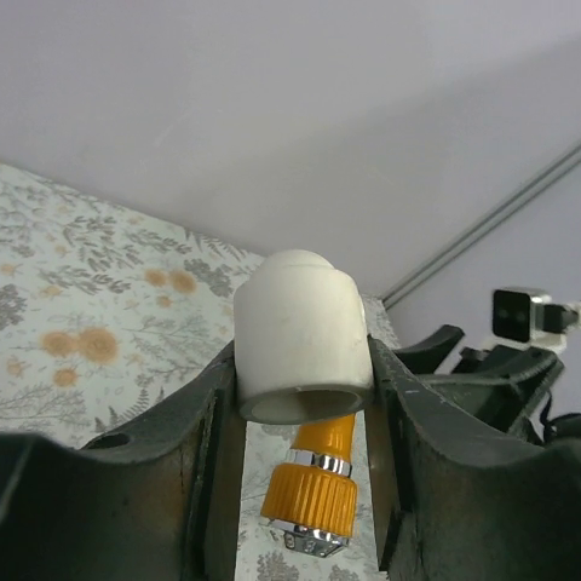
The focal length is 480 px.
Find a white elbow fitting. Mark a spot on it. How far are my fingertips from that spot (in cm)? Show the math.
Where the fingertips would meet: at (309, 354), depth ≈ 14.9 cm
White elbow fitting: at (304, 369), depth ≈ 11.5 cm
Ahead = object depth - fingertip depth = 11.5 - 14.9 = -3.4 cm
Right of the fingertips ≈ -0.1 cm
Down from the fingertips ≈ -0.1 cm
Straight-line distance = sqrt(ahead^2 + right^2 + down^2) = sqrt((-3.4)^2 + (-0.1)^2 + (-0.1)^2) = 3.4 cm
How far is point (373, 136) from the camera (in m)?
0.71
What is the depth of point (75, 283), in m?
0.54
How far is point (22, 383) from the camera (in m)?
0.43
